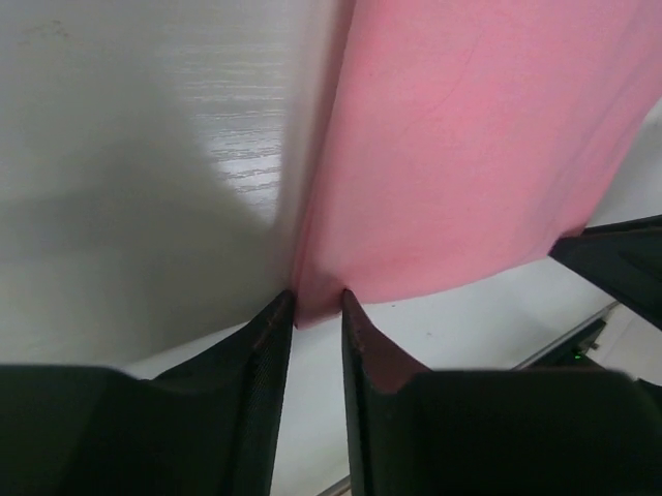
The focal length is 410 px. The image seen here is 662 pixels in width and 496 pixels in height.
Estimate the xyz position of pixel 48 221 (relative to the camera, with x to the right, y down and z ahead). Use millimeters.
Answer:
(-60, -6, 86)

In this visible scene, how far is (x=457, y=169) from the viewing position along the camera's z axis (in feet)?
0.534

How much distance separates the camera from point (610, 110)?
0.689 feet

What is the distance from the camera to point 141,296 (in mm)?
110

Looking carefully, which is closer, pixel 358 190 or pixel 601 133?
pixel 358 190

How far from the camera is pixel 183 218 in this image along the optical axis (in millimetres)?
105

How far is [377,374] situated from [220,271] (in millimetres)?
65

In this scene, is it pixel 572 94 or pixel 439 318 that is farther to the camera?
pixel 439 318

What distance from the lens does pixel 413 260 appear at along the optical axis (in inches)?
7.05

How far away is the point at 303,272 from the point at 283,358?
0.098 ft

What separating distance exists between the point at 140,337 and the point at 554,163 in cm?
20.5

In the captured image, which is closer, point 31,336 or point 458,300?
point 31,336

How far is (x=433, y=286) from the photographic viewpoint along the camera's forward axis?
0.204 m

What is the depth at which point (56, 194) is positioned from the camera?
84 millimetres

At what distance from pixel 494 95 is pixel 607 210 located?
0.708ft

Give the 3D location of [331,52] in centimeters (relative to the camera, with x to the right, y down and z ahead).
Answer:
(0.0, -5.1, 10.3)

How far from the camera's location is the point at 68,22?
71 mm

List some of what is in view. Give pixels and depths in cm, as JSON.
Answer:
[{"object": "cloth", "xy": [465, 145], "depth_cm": 15.7}]
